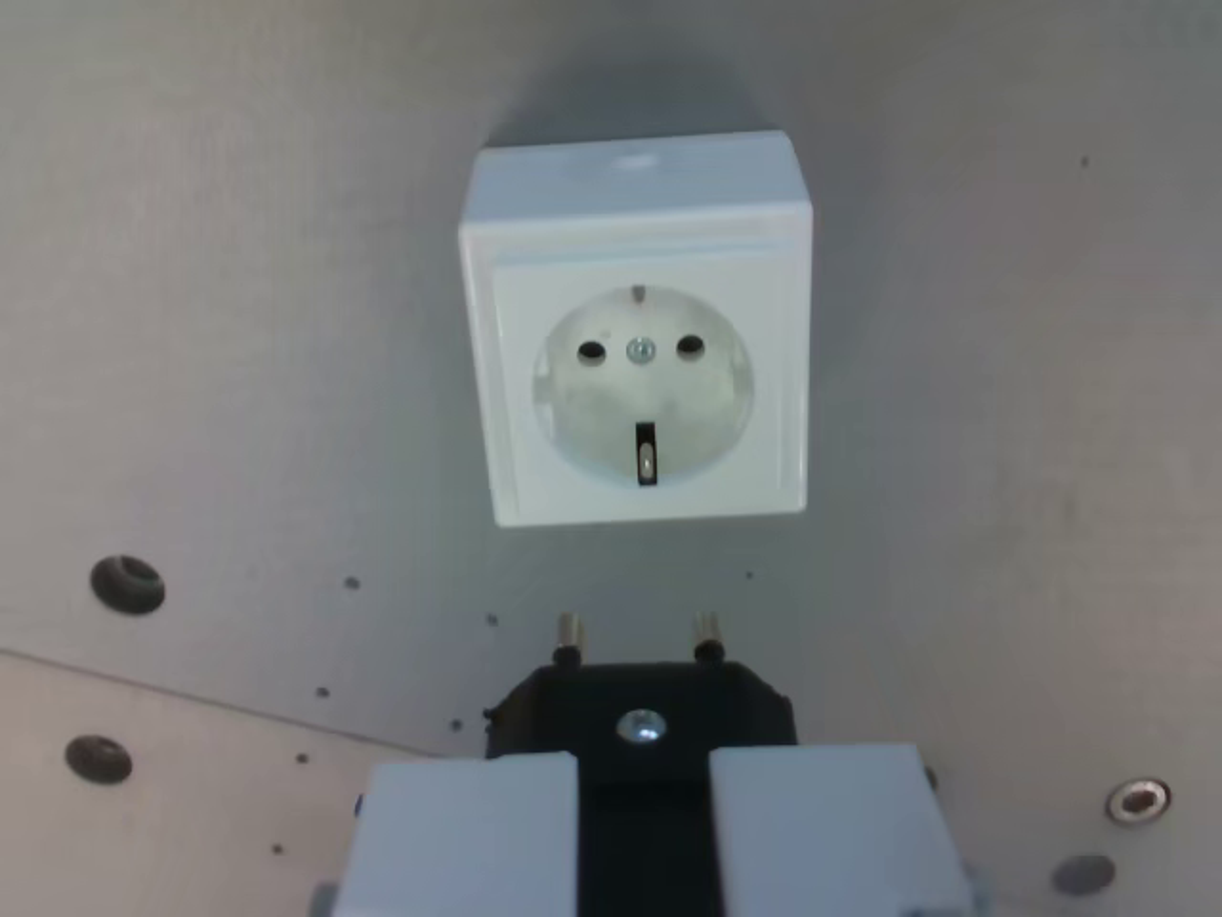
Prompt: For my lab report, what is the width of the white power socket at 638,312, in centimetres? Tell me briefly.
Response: Around 5.9 cm across.

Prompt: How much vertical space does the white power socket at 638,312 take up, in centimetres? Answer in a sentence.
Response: It stands 5.3 cm high.

